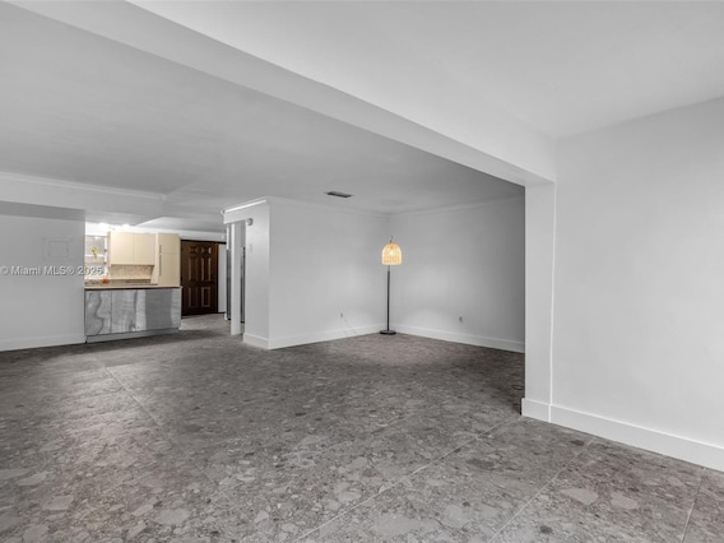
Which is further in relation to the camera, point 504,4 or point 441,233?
point 441,233

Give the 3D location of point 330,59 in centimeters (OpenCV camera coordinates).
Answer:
(-14, -91, 171)

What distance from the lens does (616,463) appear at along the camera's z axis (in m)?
2.71

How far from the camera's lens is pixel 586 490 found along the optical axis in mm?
2376

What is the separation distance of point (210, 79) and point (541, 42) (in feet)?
6.00

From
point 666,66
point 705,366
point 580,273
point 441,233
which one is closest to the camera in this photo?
point 666,66

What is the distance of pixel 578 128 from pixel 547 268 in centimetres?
112

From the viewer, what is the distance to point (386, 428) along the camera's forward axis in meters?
3.21

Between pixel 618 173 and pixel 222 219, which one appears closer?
pixel 618 173

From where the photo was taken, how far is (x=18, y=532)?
185cm

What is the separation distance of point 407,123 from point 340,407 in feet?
8.66

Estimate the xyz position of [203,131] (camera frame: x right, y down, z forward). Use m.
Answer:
(-1.31, -1.15, 3.24)

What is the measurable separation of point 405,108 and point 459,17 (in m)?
0.44

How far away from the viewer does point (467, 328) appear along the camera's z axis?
6941 millimetres

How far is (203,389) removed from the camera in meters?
4.17

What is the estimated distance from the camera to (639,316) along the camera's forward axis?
298 centimetres

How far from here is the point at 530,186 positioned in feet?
11.5

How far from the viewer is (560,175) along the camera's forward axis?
11.0 feet

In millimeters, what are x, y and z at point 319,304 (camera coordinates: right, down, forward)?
(-761, 570, 6979)

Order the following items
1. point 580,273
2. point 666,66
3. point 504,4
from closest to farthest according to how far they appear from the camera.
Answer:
point 504,4, point 666,66, point 580,273

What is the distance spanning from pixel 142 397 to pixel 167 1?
12.2 ft

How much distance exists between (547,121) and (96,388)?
496cm

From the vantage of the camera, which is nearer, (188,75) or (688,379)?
(188,75)
